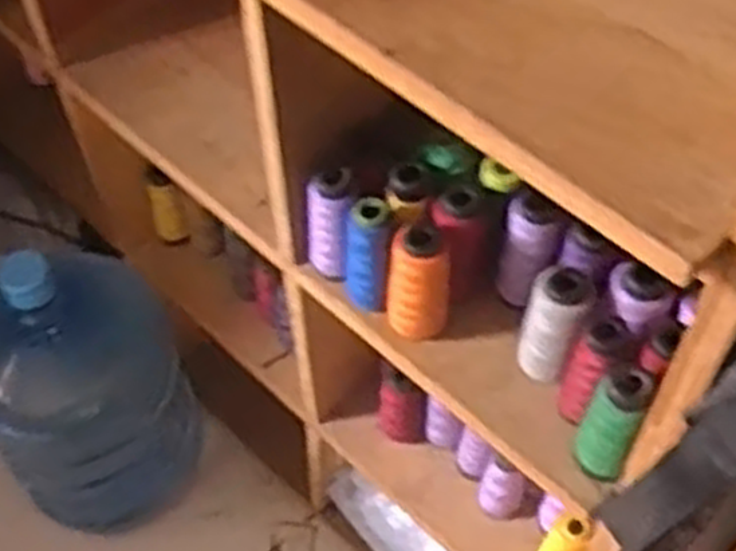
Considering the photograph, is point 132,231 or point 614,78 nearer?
point 614,78

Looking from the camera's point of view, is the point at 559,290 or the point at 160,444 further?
the point at 160,444

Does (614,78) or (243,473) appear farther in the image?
(243,473)

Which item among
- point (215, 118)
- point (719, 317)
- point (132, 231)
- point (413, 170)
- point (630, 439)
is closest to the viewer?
point (719, 317)

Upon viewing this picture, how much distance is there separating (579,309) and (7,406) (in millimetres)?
723

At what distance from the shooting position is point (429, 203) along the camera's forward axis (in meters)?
0.803

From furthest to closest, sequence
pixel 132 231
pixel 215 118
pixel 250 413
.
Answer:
pixel 250 413 → pixel 132 231 → pixel 215 118

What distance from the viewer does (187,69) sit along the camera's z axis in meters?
0.982

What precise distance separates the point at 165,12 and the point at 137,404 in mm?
469

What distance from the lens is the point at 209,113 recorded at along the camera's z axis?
97.4 centimetres

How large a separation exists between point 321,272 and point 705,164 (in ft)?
1.321

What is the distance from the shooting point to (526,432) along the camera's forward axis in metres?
0.838

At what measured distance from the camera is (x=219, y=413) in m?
1.483

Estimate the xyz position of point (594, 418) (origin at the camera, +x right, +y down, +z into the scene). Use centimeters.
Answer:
(15.6, 9.9, 74.0)

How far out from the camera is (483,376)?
852 mm

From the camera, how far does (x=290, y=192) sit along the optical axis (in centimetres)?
83.0

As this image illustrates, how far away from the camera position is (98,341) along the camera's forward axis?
1.190 meters

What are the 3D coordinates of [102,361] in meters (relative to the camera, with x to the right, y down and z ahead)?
(-0.302, 0.098, 1.191)

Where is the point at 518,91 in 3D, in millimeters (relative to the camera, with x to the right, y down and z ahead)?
(79, -97, 569)

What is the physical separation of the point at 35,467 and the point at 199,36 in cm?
58.2

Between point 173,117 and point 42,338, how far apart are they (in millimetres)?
318

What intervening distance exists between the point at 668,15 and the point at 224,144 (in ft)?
1.552

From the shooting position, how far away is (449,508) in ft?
3.655
